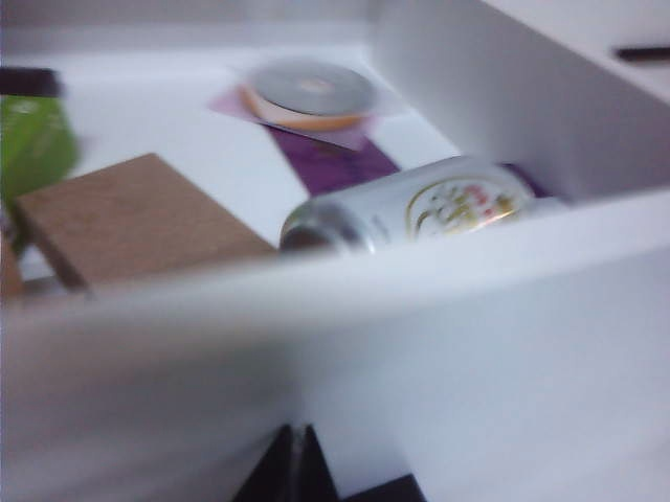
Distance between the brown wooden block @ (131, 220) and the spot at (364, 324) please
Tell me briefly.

approx 7.7 inches

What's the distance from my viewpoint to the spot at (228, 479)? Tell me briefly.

4.3 inches, roughly.

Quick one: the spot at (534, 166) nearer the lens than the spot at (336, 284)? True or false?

False.

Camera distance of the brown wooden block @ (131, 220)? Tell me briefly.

About 9.8 inches.

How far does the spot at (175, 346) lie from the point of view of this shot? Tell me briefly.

Estimated at 3.3 inches.

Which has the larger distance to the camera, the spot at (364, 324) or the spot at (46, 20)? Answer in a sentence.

The spot at (46, 20) is farther.

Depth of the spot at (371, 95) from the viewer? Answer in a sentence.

It's about 18.2 inches away.

